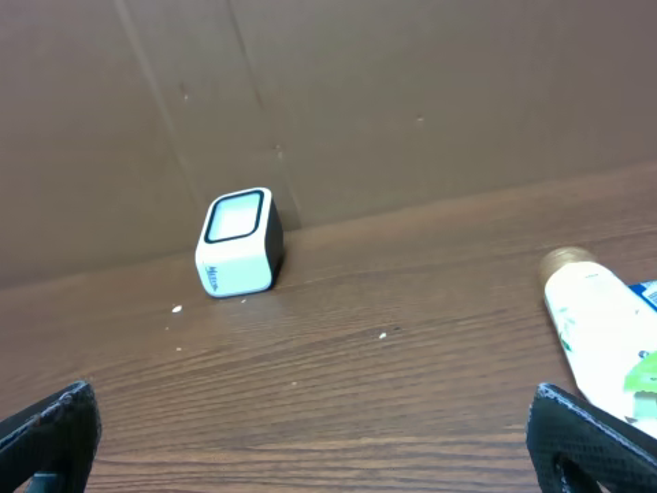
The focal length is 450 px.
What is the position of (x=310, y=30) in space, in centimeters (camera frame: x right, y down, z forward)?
(-2.3, -26.2, 53.5)

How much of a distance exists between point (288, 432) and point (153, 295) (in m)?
0.347

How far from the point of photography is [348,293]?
0.473m

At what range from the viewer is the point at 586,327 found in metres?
0.295

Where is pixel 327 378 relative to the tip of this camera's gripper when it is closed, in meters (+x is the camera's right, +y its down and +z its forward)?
(0.003, 0.074, 0.272)

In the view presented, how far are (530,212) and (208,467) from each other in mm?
426

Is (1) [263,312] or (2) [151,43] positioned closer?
(1) [263,312]

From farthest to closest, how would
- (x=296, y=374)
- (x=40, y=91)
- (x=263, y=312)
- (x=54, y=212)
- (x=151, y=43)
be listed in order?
(x=54, y=212), (x=40, y=91), (x=151, y=43), (x=263, y=312), (x=296, y=374)

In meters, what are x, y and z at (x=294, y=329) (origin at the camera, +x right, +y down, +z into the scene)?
(-0.033, 0.082, 0.440)

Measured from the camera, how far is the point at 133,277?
2.201 feet

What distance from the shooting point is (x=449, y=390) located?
32.3 centimetres

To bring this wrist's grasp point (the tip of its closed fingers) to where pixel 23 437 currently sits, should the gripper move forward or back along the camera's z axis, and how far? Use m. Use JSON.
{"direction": "back", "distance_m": 0.025}

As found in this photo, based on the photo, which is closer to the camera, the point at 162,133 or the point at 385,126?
the point at 385,126

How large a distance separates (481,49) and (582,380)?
1.288 feet

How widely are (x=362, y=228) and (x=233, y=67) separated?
269 millimetres

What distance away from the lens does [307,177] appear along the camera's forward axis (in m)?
0.628

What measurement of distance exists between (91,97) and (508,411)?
2.099 feet

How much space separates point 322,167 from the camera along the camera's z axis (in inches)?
24.33

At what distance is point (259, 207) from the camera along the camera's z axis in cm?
54.7

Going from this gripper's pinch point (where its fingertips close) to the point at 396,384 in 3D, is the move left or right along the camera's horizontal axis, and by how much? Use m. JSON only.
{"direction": "right", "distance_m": 0.056}

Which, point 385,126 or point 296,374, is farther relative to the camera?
point 385,126

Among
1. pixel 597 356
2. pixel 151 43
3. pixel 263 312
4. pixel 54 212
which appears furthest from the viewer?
pixel 54 212

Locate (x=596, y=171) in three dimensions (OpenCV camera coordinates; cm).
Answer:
(33.6, -9.4, 56.7)

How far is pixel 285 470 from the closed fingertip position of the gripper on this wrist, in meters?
0.237

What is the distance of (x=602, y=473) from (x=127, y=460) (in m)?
0.360

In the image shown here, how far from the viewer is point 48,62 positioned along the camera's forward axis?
1.950ft

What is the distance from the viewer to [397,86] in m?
0.554
